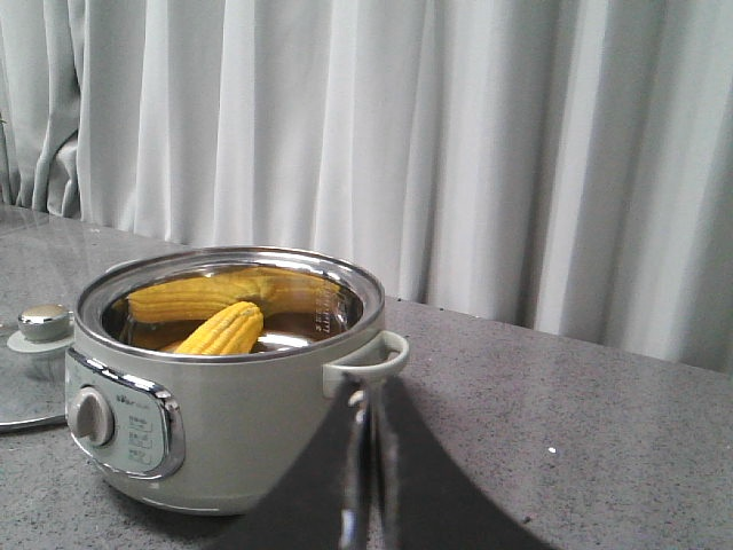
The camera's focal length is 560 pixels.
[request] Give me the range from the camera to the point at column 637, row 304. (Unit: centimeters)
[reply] 67.8cm
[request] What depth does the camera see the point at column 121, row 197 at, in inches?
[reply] 40.7in
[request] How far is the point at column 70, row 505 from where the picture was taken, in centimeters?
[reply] 39.9cm
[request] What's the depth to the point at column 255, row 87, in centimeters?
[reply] 81.2cm
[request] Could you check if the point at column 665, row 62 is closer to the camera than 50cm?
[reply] No
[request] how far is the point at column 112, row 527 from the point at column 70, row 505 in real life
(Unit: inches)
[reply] 1.6in
